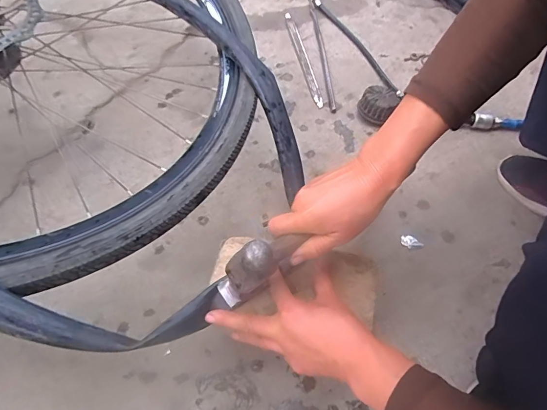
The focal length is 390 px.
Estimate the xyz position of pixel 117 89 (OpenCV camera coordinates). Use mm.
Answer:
(-282, -211, 763)

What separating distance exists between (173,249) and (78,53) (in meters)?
0.497

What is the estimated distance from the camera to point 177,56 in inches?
32.12

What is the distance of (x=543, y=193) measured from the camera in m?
0.584

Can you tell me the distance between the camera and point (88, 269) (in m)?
0.415

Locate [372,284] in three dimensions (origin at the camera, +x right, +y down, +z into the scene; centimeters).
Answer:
(11.5, 9.2, 43.9)

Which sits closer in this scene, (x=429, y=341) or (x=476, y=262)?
(x=429, y=341)

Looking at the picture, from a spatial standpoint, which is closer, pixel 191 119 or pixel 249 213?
pixel 249 213

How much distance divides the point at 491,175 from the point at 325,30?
1.549ft

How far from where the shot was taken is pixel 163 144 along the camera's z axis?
69.6cm

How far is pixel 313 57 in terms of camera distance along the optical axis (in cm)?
81.9

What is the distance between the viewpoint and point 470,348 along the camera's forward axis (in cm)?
49.2

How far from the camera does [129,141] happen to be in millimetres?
697

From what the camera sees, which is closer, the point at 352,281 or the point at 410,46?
the point at 352,281

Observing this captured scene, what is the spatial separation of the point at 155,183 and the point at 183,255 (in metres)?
0.151

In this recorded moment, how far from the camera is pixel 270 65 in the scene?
80.8 cm

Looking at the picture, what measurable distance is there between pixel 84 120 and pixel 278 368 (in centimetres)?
54.5

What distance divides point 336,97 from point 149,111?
345 millimetres

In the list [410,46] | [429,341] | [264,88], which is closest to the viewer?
[429,341]

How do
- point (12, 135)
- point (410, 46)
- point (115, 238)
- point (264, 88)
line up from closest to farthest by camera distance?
1. point (115, 238)
2. point (264, 88)
3. point (12, 135)
4. point (410, 46)

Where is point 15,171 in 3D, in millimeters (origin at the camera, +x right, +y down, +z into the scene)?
(-407, -51, 671)

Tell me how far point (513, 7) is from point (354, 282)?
30.3 centimetres

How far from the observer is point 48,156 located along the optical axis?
2.271 feet
